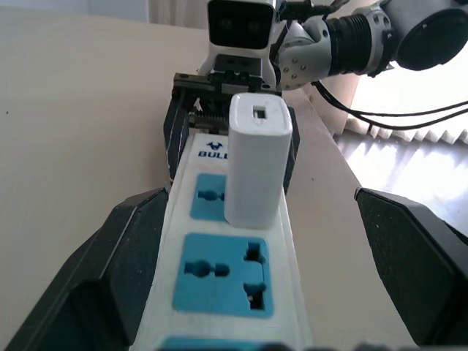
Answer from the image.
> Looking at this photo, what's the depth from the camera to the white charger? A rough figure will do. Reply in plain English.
The camera is 4 in from the white charger.
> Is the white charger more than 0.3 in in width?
yes
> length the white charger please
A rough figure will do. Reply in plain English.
It measures roughly 2 in.
